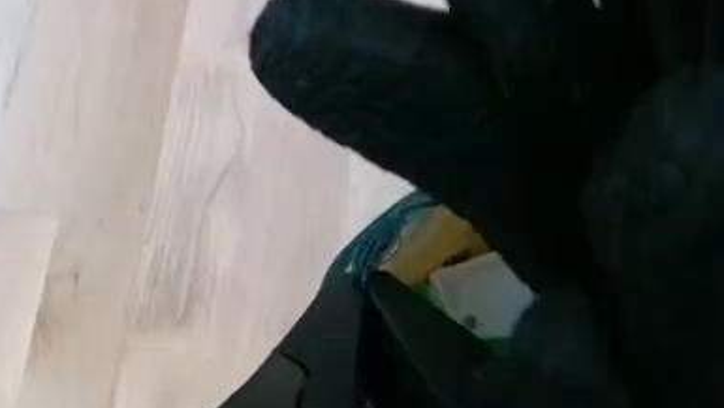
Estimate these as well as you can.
> Is the spot at <619, 258> farther from the camera than the spot at <324, 211>? Return a boolean.
False
> What's the straight distance from the spot at <615, 237> over to the spot at <476, 155>?
2.0 cm
> Can you see whether the spot at <644, 314> or the spot at <330, 286> is farther from the camera?
The spot at <330, 286>
> what is distance between the spot at <619, 258> and the spot at <610, 256>
0.1 cm
> what depth is the spot at <615, 237> at
7.0 cm
> How far apart are the spot at <330, 286> and the spot at <644, 314> in real space, point to point?
4.6 cm
